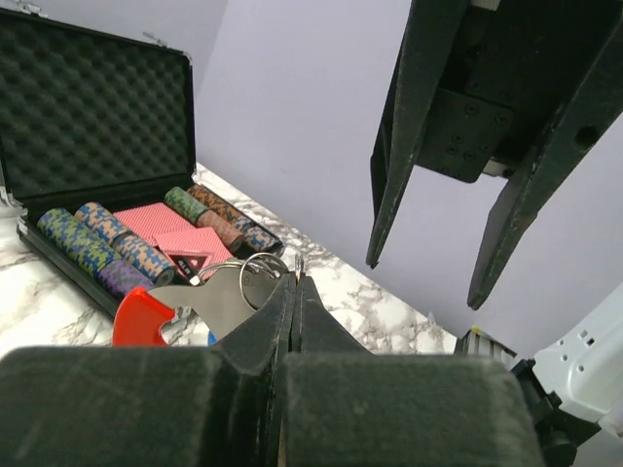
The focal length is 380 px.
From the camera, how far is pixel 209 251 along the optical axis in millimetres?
533

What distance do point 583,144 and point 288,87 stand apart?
0.670 m

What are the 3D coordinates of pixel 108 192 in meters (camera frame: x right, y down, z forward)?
(-0.287, -0.064, 0.529)

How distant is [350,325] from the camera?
0.583m

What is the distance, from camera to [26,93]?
42.7 cm

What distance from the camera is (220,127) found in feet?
2.748

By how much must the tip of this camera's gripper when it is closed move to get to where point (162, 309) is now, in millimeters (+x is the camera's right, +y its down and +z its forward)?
(-59, 12, 15)

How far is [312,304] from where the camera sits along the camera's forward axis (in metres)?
0.113

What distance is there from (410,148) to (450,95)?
3.9cm

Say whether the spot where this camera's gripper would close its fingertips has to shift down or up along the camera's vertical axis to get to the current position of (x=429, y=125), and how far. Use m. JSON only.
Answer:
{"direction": "up", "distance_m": 0.076}

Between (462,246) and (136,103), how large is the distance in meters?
0.587

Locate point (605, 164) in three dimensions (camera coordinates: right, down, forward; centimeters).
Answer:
(44.0, -11.1, 56.9)

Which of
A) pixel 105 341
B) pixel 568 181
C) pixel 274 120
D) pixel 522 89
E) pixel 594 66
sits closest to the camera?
pixel 594 66

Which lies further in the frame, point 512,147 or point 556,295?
point 556,295

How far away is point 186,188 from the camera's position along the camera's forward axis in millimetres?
640

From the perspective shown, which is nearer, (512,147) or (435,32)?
(435,32)

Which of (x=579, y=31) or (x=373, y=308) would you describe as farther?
(x=373, y=308)

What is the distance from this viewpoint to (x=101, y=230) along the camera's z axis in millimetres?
457

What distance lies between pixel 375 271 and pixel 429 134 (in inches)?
23.48

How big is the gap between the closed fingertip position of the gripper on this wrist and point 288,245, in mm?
554

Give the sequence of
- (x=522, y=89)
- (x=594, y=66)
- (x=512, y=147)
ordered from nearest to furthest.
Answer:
(x=594, y=66), (x=522, y=89), (x=512, y=147)

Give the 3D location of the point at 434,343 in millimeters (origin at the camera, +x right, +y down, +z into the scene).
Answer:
(203, 178, 639)

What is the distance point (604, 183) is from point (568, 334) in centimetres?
32.5

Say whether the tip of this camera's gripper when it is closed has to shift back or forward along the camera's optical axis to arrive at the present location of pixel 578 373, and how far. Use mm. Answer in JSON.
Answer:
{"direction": "forward", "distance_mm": 209}

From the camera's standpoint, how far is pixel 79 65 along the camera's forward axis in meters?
0.472

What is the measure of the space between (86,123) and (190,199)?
17.1cm

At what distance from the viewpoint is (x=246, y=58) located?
2.517ft
